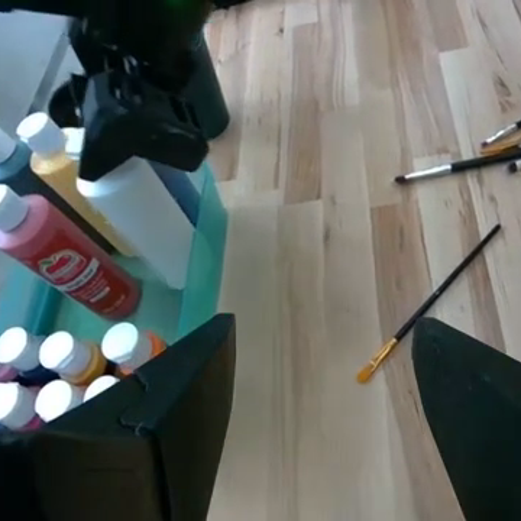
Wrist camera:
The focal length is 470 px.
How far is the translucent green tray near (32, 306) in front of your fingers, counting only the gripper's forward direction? 12 in.
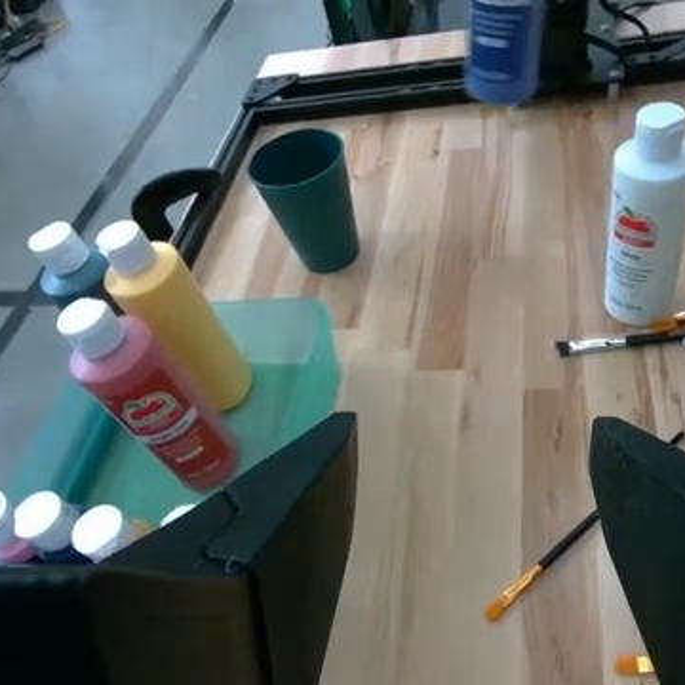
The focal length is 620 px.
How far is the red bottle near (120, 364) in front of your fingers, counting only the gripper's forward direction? 8 in.
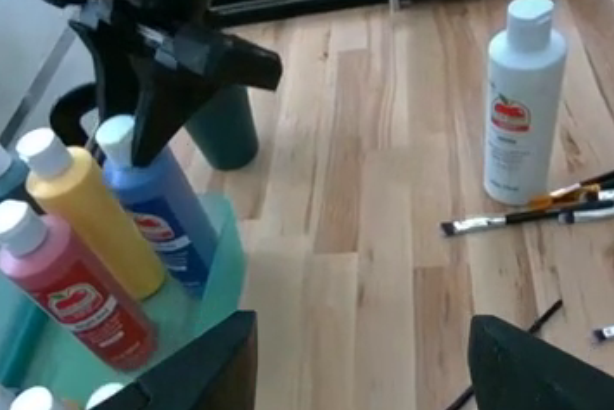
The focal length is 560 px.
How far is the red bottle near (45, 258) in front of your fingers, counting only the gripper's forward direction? 8 in.
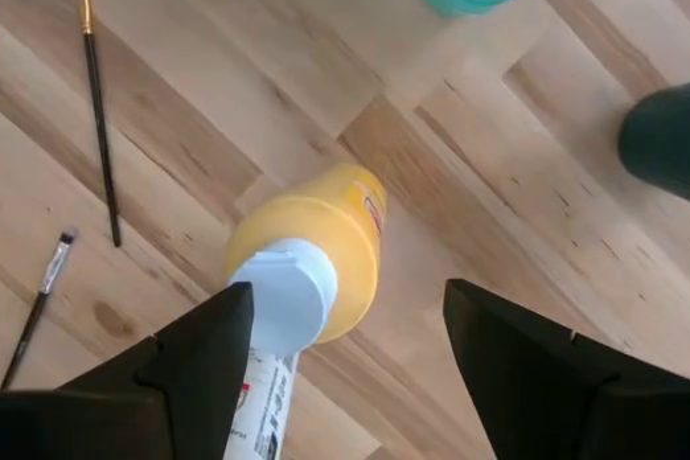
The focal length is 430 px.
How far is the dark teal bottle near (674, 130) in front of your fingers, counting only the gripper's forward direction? 4 in.
